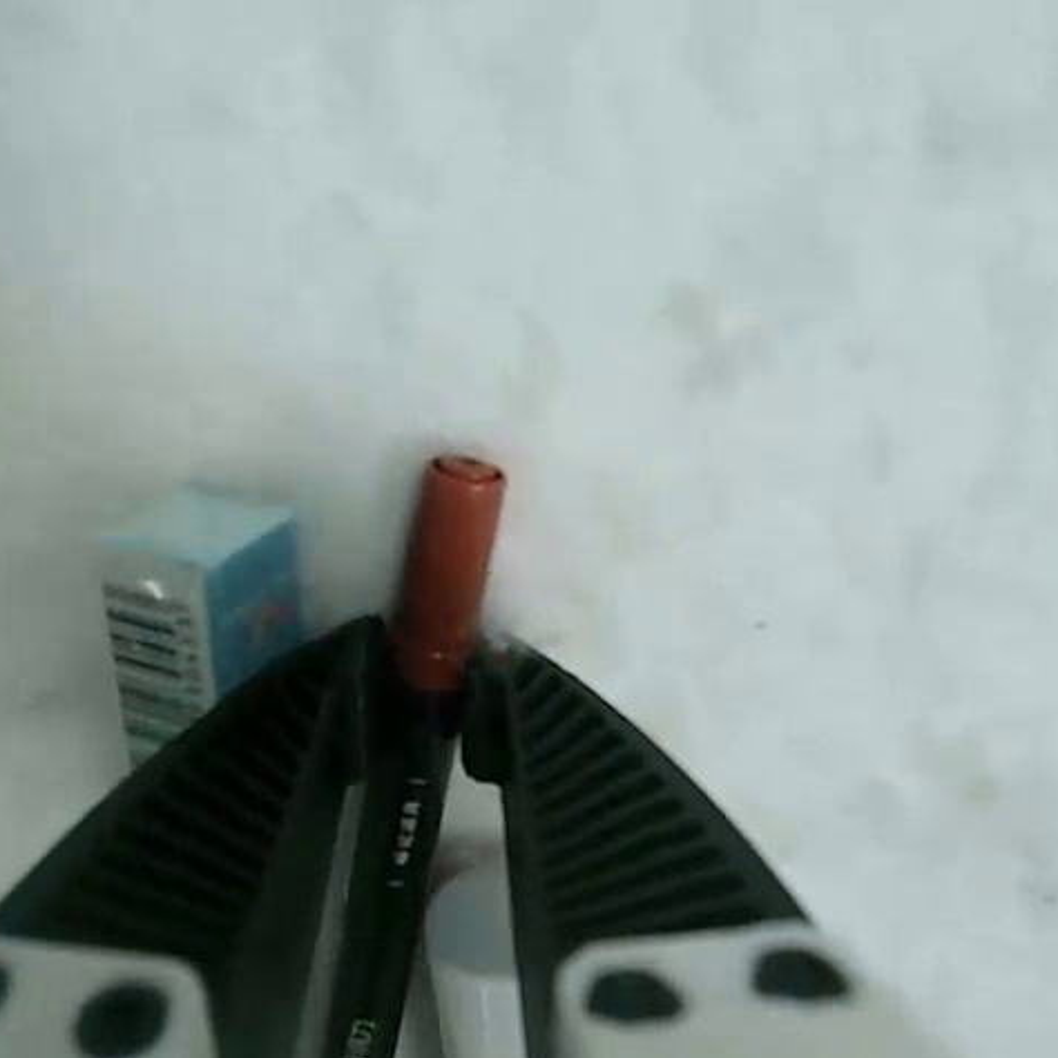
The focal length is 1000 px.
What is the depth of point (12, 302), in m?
0.132
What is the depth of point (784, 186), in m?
0.121
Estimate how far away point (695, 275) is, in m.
0.126
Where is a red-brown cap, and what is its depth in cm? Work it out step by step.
Pixel: (451, 547)
Opposite edges: (422, 691), (467, 459)
Size in pixels = √((467 − 422)² + (691 − 459)²) = 236 px
Physical size ≈ 3.2 cm
Depth = focal length × physical size / size in pixels = 1000 × 3.2 / 236 = 13.6 cm
